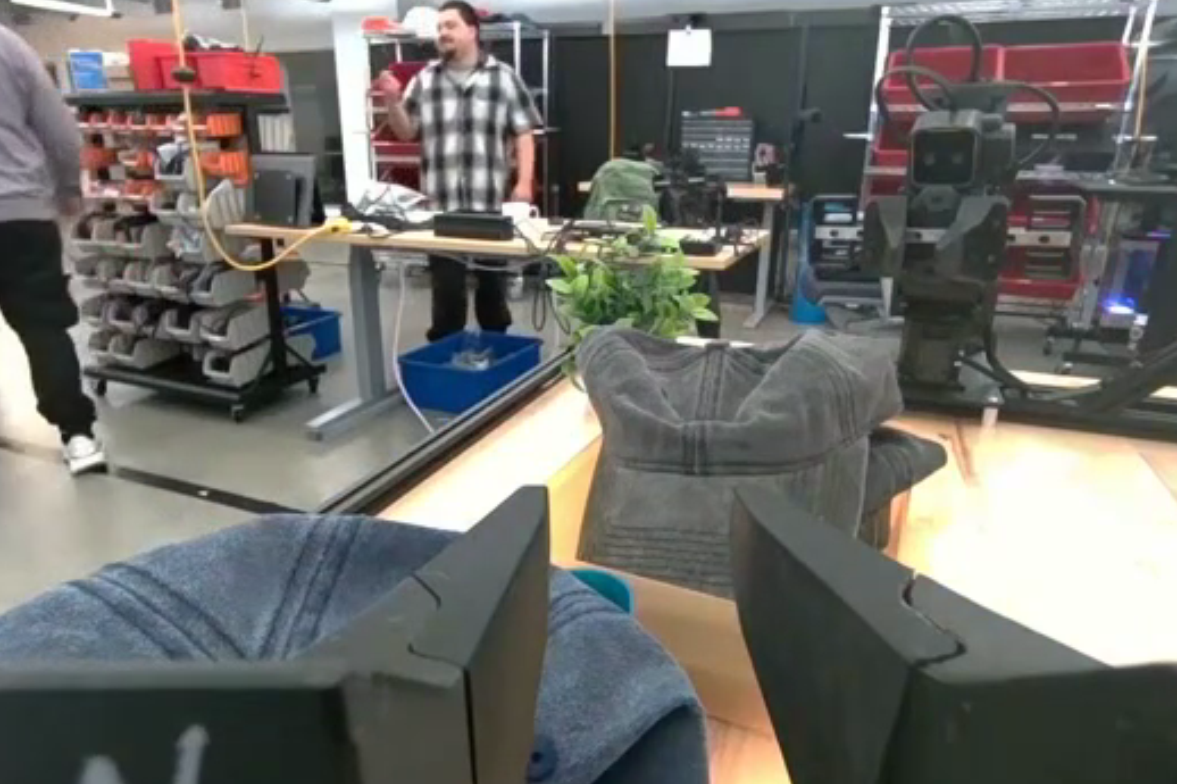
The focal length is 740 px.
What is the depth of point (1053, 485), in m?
0.568
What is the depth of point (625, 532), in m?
0.365
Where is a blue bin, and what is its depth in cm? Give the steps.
Location: (451, 389)
Edge pixels: (407, 393), (540, 341)
Apparent span = √((540 - 407)² + (393 - 341)²) = 143 px
True span ≈ 59.3 cm
Depth = focal length · true span / apparent span = 740 · 59.3 / 143 = 306.9 cm
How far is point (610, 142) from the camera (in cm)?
460.8
